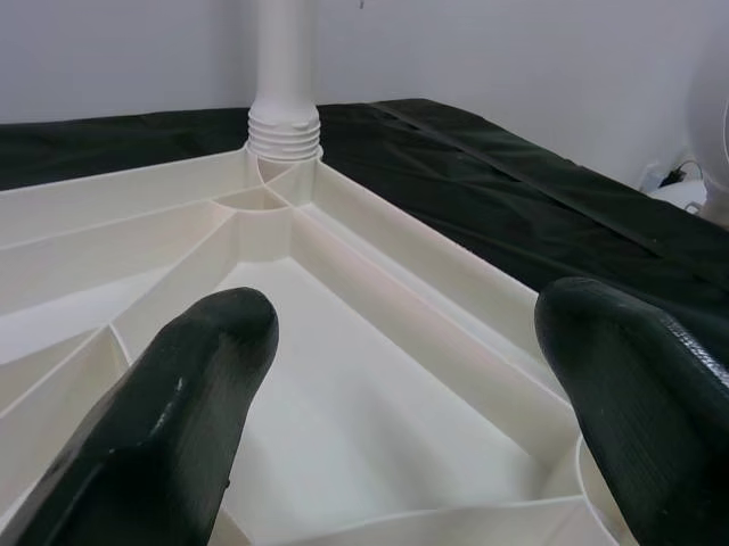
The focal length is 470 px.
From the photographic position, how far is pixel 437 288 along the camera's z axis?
25.0cm

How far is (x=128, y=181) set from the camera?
0.262m

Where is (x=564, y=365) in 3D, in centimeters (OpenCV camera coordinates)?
(3.7, 1.9, 8.9)

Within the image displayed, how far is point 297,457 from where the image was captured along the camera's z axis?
0.156 meters

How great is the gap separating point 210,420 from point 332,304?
164 millimetres

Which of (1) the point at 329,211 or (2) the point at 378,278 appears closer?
(2) the point at 378,278

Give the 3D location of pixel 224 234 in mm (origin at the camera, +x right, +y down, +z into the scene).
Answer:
(-74, -18, 235)

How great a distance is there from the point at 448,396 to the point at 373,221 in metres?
0.119

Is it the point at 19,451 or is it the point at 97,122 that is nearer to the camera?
the point at 19,451

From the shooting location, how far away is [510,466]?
0.166 meters

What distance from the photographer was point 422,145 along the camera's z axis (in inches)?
18.25

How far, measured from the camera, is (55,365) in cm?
15.3

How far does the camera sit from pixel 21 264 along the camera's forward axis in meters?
0.199

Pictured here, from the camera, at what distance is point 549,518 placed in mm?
137

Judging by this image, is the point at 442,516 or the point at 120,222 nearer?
the point at 442,516

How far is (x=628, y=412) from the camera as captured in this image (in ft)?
0.237

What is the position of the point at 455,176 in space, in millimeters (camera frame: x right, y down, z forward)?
(73, -81, 405)

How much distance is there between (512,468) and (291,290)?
13.1 cm

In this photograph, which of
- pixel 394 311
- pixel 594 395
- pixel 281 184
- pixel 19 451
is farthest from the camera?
pixel 281 184

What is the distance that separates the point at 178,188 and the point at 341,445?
195 mm

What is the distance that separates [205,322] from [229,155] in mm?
252

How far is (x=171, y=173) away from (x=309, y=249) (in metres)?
0.105

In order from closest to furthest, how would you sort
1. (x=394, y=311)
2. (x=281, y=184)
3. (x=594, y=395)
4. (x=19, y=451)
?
1. (x=594, y=395)
2. (x=19, y=451)
3. (x=394, y=311)
4. (x=281, y=184)
